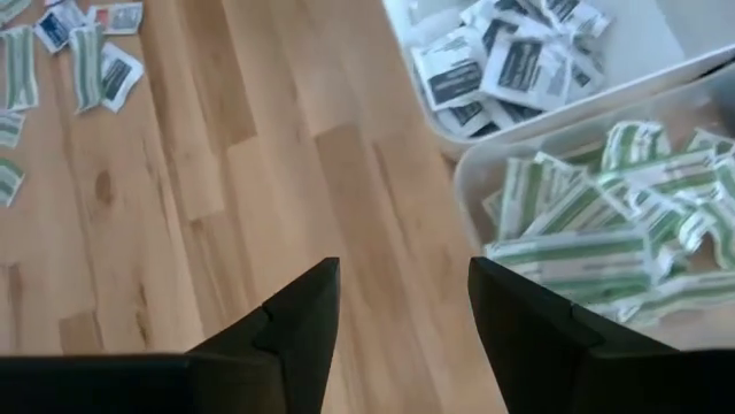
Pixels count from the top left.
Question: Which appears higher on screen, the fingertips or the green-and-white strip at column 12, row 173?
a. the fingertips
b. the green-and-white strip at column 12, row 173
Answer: b

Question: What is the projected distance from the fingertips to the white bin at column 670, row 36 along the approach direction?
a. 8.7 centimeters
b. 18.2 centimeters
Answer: b

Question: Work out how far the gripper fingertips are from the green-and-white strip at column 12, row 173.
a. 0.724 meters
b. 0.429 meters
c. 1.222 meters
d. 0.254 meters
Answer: b

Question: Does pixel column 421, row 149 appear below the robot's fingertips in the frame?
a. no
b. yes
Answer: a

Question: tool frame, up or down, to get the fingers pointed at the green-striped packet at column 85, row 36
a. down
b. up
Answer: b

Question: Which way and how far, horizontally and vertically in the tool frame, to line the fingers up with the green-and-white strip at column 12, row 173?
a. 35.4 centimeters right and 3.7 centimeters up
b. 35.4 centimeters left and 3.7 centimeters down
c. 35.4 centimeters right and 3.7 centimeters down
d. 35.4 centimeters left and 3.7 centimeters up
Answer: b

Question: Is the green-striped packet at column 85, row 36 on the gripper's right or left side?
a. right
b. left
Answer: b

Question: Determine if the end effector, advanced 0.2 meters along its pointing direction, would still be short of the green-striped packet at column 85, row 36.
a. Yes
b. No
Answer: a

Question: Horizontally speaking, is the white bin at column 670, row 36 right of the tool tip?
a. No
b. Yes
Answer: b

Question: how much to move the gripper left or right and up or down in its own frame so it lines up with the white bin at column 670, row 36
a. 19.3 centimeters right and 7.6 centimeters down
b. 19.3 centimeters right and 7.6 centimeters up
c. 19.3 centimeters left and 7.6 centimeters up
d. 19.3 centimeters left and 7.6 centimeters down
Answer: b

